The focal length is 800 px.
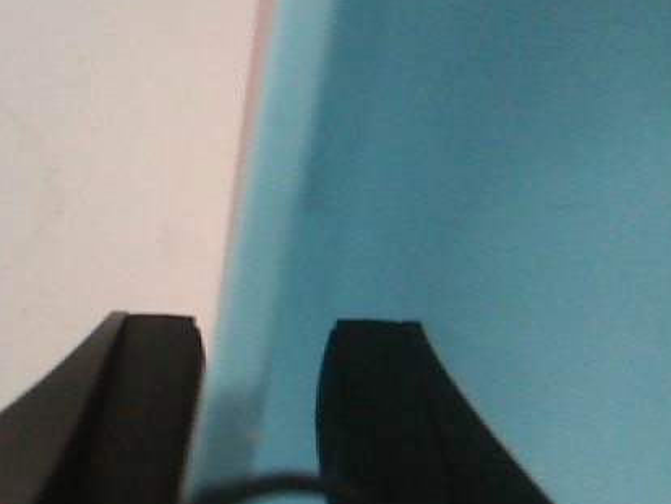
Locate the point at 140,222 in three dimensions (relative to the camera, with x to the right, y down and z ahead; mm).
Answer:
(-55, -8, 223)

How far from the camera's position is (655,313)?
7.63 inches

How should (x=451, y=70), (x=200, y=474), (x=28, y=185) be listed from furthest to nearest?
(x=28, y=185), (x=451, y=70), (x=200, y=474)

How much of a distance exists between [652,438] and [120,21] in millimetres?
168

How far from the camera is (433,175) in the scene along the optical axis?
0.613 feet

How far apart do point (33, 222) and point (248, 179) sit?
62 millimetres

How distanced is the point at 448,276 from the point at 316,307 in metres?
0.036

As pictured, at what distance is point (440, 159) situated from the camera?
18.5cm

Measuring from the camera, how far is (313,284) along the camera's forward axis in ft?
0.691

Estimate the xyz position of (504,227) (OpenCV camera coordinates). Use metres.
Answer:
(0.038, -0.006, 0.188)

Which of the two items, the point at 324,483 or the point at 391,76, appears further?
the point at 391,76

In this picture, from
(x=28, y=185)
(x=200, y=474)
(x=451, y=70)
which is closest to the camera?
(x=200, y=474)

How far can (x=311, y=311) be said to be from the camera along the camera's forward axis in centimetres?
21.2

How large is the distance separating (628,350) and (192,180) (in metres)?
0.118

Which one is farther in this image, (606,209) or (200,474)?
(606,209)

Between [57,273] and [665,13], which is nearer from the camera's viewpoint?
[665,13]

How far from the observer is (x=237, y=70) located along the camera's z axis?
0.214 metres

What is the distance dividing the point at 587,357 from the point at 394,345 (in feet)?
0.335

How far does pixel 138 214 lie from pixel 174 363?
0.130m

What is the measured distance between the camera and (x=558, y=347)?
0.635ft

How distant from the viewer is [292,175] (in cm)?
20.7

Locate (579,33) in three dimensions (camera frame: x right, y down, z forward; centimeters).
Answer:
(5.2, -4.7, 17.5)

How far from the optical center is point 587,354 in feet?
0.636
